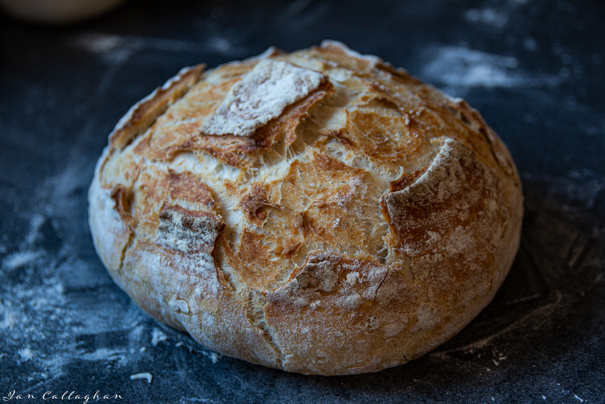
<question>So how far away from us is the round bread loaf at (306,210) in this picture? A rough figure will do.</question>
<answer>approx. 0.37 m</answer>
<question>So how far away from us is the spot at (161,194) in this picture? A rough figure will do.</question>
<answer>approx. 0.39 m</answer>
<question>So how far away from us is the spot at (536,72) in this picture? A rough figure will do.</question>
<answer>approx. 0.53 m</answer>
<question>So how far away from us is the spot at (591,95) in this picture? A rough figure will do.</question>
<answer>approx. 0.51 m</answer>
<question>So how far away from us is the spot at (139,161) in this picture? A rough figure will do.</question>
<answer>approx. 0.40 m</answer>
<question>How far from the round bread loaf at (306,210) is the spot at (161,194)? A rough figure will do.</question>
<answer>approx. 0.08 m</answer>
